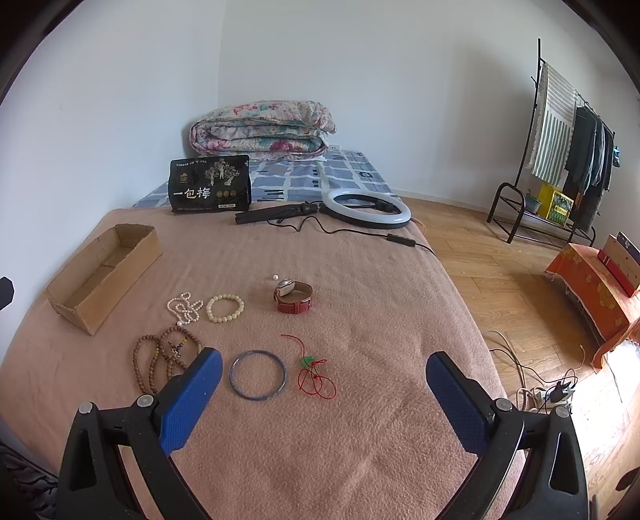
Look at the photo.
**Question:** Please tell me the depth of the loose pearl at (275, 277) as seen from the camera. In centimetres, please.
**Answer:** 41.6

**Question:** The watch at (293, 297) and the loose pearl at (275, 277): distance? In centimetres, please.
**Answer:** 5.4

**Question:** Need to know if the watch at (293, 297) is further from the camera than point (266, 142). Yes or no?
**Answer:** No.

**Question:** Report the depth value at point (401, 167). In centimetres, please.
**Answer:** 162.6

